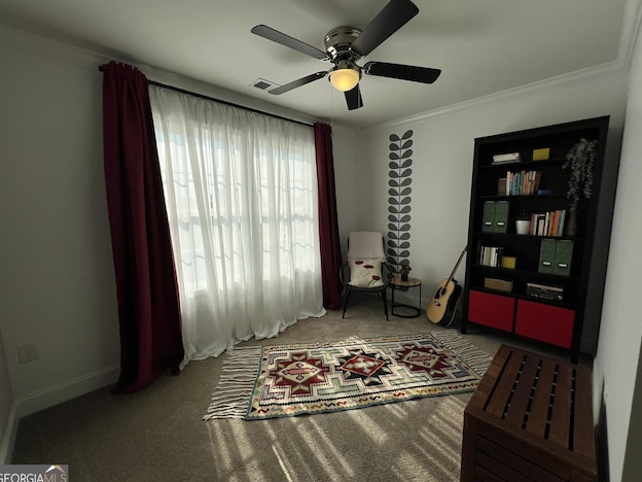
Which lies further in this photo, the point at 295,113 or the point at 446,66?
the point at 295,113

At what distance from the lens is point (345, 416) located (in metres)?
1.68

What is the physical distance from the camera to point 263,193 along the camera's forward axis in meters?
2.74

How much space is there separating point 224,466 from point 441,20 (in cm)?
269

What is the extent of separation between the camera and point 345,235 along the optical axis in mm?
3793

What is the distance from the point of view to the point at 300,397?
1854 mm

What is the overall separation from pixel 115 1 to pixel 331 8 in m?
1.10

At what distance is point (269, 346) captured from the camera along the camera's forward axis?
2534mm

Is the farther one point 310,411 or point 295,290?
point 295,290

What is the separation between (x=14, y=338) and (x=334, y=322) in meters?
2.48

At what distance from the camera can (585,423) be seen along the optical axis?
996mm

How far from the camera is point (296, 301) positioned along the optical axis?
308 centimetres

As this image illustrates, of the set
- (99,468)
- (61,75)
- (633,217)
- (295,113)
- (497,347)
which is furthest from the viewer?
(295,113)

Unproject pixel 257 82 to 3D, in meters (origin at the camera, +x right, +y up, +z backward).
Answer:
(-0.54, 1.35, -2.28)

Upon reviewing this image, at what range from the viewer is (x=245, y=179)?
256 centimetres

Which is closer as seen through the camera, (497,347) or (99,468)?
(99,468)

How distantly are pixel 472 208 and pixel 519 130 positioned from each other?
2.73 feet

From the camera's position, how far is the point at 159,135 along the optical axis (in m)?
2.10

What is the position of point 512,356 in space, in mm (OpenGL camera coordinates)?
(1065, -642, -1455)

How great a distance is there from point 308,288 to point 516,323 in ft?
6.96

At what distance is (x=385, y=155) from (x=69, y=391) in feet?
12.5

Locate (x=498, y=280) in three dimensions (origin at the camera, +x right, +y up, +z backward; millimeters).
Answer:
(1695, -378, -2509)

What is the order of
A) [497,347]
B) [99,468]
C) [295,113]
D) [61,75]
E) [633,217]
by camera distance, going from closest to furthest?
[633,217]
[99,468]
[61,75]
[497,347]
[295,113]
